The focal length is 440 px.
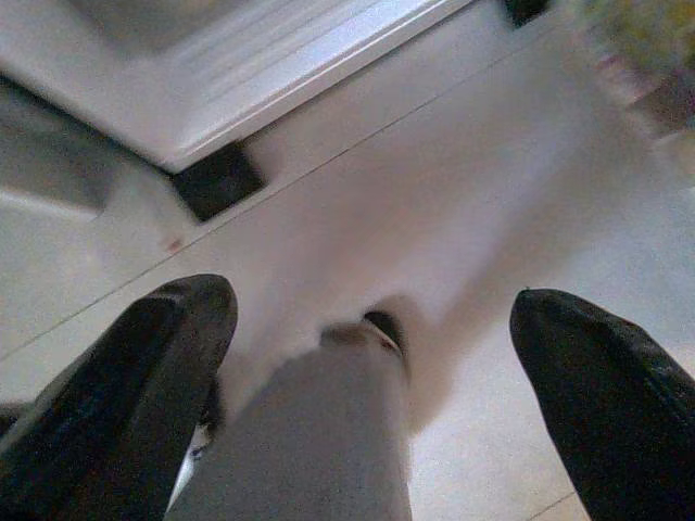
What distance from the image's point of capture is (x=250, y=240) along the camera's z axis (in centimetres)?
62.9

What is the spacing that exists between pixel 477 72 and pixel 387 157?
17.7 centimetres

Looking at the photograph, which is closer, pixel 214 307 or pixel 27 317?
pixel 214 307

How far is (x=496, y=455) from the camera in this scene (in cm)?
62.2

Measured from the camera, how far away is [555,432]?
8.5 centimetres

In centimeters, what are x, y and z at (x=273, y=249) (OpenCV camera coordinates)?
(-10.5, -1.3, 62.8)

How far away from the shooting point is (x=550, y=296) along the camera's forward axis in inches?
3.54

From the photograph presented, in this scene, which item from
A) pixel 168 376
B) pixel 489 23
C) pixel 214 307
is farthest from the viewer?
pixel 489 23

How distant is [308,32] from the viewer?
60.1 centimetres

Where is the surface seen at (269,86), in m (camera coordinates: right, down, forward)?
(-0.108, -0.242, 0.613)

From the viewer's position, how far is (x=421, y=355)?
62.8cm

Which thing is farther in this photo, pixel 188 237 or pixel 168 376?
pixel 188 237

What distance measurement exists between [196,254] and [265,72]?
27.7 cm

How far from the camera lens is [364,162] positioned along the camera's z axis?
629 mm

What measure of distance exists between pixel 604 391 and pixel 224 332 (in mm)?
77

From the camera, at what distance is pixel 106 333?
2.72 inches

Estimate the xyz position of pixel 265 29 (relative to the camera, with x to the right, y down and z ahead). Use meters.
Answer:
(-0.101, -0.284, 0.540)

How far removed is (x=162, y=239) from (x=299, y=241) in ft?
0.65

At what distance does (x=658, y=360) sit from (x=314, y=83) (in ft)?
2.03

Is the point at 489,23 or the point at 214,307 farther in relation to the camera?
the point at 489,23

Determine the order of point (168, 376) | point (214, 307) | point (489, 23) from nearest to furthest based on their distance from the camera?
point (168, 376)
point (214, 307)
point (489, 23)

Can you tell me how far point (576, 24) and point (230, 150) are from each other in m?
0.50

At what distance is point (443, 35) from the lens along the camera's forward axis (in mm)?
614
